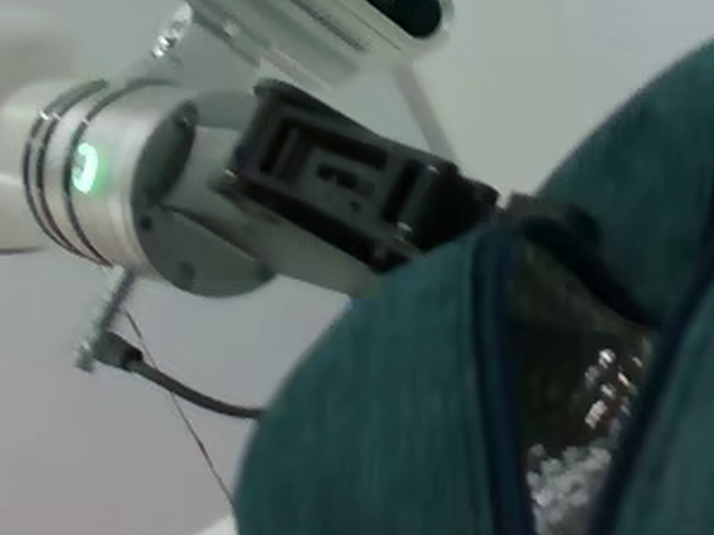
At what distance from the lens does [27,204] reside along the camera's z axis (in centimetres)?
45.3

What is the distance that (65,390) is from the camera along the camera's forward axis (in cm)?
147.6

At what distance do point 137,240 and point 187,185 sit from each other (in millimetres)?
20

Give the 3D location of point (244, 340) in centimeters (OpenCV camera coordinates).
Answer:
(-11.7, 7.6, 151.0)

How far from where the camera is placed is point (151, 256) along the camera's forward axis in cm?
39.9

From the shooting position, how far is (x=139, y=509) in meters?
1.52

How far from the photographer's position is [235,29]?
0.45 metres

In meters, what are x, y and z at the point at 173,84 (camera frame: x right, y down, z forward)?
(-0.055, -0.054, 0.428)

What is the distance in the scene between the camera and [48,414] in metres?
1.48

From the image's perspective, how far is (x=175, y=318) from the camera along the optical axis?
148.8 centimetres

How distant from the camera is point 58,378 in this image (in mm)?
1472

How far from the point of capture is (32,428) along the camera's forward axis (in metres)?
1.48

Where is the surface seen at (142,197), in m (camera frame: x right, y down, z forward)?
(-0.059, -0.019, 0.393)
